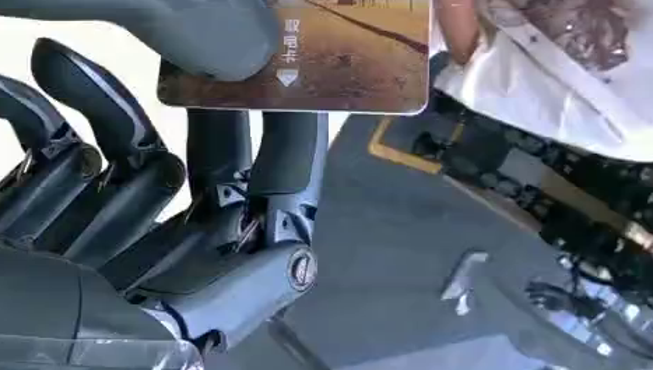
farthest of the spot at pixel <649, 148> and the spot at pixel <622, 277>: The spot at pixel <622, 277>.
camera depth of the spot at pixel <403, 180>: 2543 millimeters.
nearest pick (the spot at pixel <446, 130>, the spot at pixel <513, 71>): The spot at pixel <513, 71>.
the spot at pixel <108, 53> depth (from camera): 430 millimeters.
